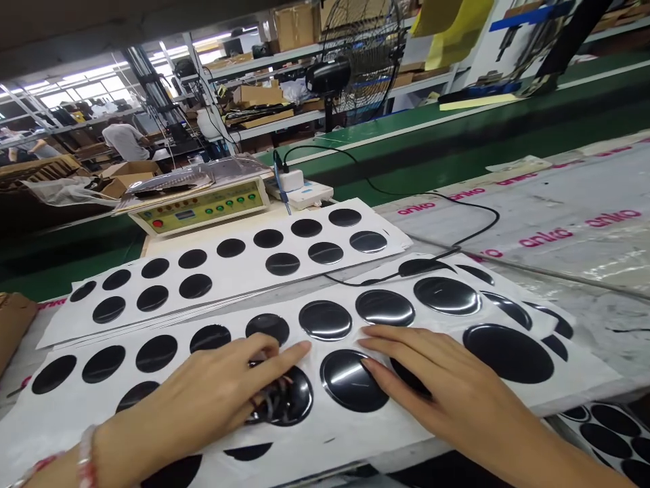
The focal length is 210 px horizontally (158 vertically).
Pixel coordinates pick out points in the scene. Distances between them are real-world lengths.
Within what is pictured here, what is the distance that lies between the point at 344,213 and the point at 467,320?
0.231 metres

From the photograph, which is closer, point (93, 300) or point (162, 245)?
point (93, 300)

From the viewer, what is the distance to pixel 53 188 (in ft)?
1.391

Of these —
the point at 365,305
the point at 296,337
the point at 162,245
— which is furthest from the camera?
the point at 162,245

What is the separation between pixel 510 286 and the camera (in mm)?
308

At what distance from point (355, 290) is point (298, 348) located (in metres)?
0.119

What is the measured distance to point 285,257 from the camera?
1.034ft

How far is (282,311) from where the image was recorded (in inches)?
9.94

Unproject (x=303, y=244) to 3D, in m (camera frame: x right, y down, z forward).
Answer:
(-0.033, 0.000, 0.336)

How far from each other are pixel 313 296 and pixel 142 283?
0.857 ft

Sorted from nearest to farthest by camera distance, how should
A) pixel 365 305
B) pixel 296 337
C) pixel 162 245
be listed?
pixel 296 337 → pixel 365 305 → pixel 162 245

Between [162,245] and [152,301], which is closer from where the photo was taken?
[152,301]

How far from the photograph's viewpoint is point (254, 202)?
400mm

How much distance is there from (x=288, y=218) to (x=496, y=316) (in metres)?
0.294

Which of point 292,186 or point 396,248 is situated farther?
point 292,186

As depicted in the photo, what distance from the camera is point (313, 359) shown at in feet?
0.714

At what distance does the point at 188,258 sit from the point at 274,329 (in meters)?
0.199

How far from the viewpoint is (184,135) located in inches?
61.14

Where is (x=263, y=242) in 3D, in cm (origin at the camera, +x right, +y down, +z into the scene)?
(-9.6, -0.3, 33.0)

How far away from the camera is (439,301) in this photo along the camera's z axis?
27.8cm

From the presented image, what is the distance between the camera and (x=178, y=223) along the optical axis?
13.86 inches

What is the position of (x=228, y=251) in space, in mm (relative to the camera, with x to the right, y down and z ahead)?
(-151, 17, 313)

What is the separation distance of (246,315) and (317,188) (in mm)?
342
